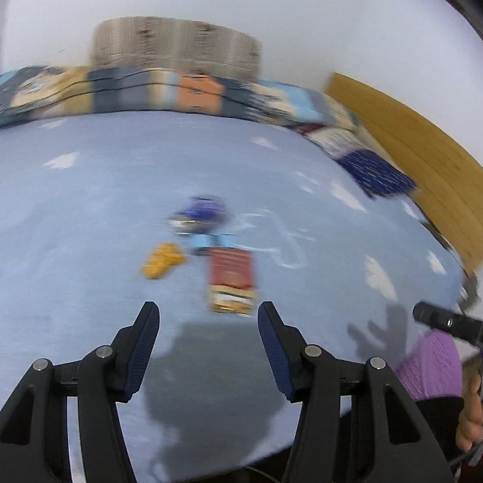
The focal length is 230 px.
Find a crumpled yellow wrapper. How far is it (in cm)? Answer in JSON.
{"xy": [164, 260], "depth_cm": 25.9}
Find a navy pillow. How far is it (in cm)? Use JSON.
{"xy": [377, 175], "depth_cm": 62.2}
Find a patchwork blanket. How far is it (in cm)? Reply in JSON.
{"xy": [151, 93], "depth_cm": 63.0}
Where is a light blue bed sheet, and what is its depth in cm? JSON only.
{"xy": [61, 230], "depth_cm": 26.7}
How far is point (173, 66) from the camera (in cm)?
72.8
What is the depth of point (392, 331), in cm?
27.2
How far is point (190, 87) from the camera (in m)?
0.662
